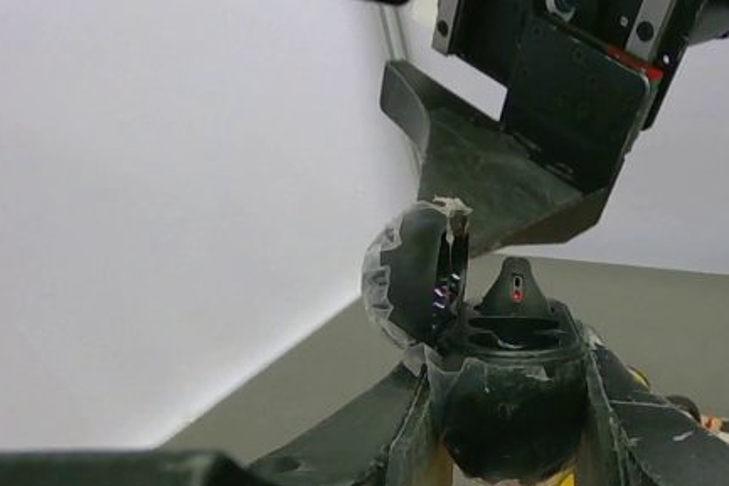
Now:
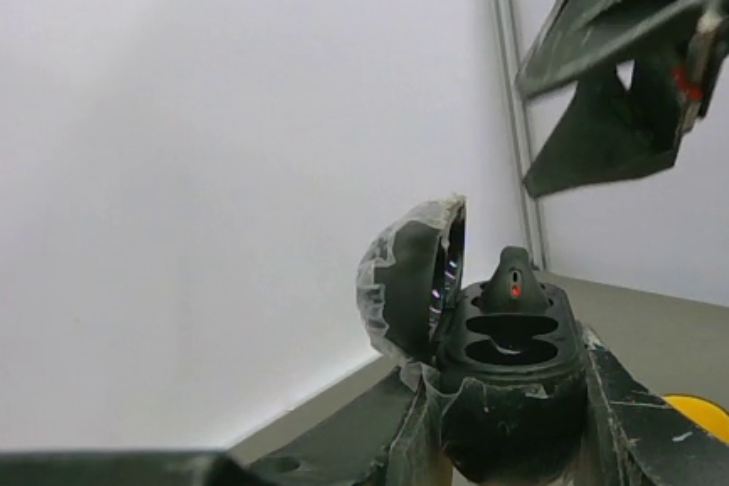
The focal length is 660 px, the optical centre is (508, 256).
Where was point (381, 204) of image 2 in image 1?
[267, 193]
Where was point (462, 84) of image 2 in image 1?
[343, 59]
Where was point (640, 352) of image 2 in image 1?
hidden
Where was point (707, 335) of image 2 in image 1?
[616, 296]
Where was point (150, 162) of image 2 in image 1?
out of view
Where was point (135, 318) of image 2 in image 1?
out of view
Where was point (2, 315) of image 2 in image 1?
out of view
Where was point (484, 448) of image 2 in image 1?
on the gripper
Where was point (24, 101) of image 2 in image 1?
out of view
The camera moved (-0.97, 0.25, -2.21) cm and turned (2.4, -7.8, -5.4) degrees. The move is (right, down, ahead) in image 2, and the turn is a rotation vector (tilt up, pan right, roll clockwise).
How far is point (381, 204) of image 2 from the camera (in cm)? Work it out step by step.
In image 1: (267, 193)
Lens distortion: small
Corrected for the turn = (267, 193) rotated by (-2.4, 7.8, 5.4) degrees = (370, 205)
Shift in x = 370 - 381 = -11 px
Pixels from centre = 370 - 508 = -138 px
Depth = (focal length × move right - pixels from centre × move ahead) / shift = (660 × (-0.97) - (-138) × (-2.21)) / (-11) = (-640.2 - 304.98) / (-11) = -945.18 / (-11) = 85.9 cm
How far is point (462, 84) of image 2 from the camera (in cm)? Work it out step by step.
In image 1: (343, 59)
Lens distortion: small
Corrected for the turn = (343, 59) rotated by (-2.4, 7.8, 5.4) degrees = (454, 83)
Shift in x = 454 - 462 = -8 px, too small to triangulate
Depth ≈ 95.6 cm
